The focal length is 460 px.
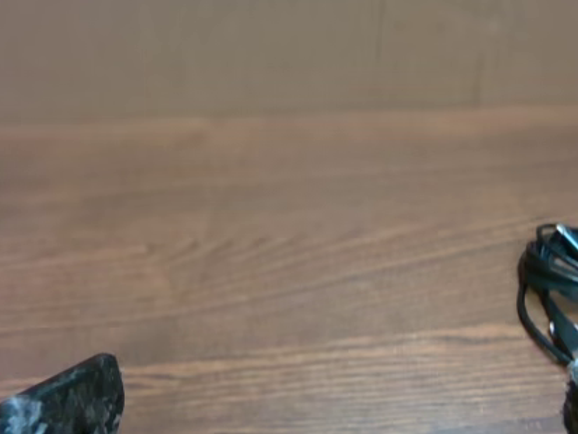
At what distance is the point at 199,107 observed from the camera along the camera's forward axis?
1.981 feet

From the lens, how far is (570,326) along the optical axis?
0.292 metres

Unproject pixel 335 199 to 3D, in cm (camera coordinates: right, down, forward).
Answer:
(4.7, -1.7, 44.7)

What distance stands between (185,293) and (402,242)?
184mm

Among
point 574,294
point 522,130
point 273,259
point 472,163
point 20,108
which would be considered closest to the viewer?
point 574,294

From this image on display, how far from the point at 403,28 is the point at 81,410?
1.869ft

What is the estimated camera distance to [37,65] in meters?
0.563

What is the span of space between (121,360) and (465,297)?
249mm

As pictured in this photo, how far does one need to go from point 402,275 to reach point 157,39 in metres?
0.399

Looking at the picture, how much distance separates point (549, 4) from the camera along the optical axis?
54.2 cm

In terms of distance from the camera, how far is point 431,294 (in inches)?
13.46

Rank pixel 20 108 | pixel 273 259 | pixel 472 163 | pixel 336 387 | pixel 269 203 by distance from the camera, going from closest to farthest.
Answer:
pixel 336 387 → pixel 273 259 → pixel 269 203 → pixel 472 163 → pixel 20 108

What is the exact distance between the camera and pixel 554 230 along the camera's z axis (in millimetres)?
364

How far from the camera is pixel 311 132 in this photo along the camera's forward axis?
1.848ft

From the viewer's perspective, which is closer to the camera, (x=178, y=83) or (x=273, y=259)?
(x=273, y=259)

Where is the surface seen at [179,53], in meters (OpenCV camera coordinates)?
(-0.127, -0.193, 0.562)

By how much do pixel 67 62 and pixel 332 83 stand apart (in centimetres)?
31.2

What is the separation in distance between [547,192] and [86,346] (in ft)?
1.431

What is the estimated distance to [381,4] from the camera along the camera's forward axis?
537mm

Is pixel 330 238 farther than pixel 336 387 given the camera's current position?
Yes

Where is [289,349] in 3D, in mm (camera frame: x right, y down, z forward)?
(1, 90, 311)

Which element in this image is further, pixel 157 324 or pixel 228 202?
pixel 228 202

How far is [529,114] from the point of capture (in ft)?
1.928
